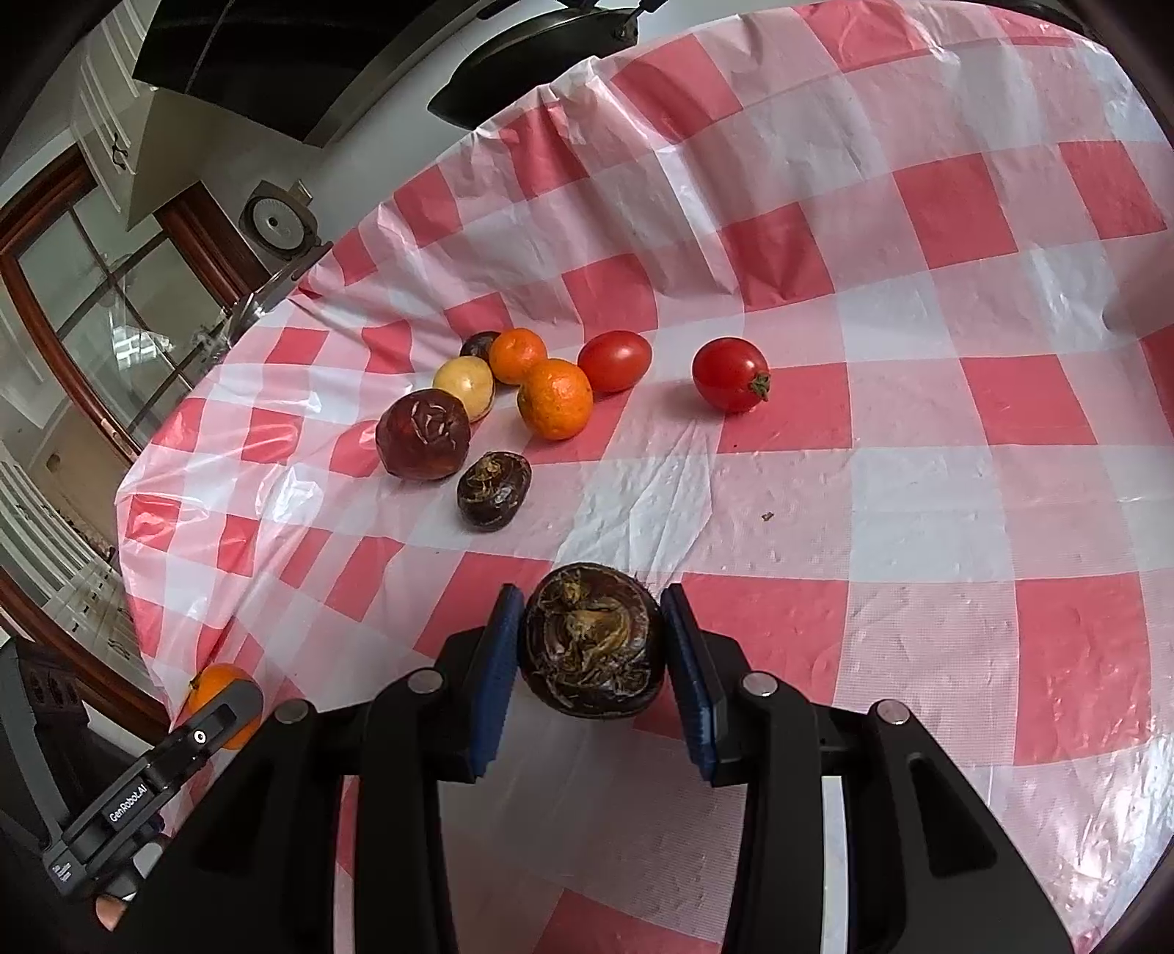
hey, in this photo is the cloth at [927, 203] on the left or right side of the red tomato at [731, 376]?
right

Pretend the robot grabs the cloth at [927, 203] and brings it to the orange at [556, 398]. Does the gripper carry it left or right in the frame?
left

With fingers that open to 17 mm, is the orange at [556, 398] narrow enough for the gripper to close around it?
nope

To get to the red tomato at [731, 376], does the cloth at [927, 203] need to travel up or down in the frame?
down

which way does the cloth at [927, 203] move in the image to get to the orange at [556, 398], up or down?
down

